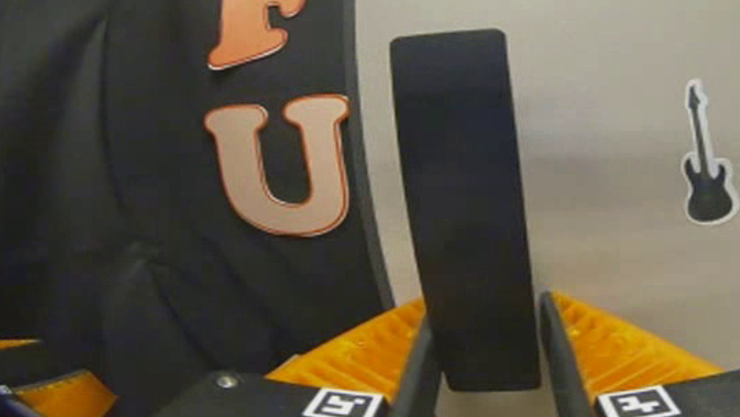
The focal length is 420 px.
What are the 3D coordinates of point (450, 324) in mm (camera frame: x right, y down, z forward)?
(23, 42, 127)

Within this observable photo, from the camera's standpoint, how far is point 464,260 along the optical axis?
119mm

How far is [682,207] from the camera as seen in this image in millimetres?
123

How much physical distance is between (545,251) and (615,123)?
0.06m

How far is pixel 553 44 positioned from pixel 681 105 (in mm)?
56

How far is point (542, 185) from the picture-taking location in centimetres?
14.2

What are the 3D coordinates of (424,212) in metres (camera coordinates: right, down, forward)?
(0.015, 0.001, 0.119)

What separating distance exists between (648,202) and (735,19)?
0.314ft

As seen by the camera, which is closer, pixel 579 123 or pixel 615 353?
pixel 615 353

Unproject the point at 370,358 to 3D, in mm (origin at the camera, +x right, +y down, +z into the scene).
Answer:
(-3, 48, 111)

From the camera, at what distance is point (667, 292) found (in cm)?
13.2

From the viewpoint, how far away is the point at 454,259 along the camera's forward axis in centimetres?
12.0

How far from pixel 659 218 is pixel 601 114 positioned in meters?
0.05

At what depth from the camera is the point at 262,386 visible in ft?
0.29

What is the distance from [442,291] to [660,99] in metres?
0.11

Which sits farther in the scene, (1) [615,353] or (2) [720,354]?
(2) [720,354]

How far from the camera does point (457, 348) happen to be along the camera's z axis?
12.9cm

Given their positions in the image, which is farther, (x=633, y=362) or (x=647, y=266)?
(x=647, y=266)

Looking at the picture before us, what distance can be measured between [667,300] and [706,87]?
0.10 meters

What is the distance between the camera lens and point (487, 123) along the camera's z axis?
4.17 inches

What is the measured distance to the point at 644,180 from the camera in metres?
0.13
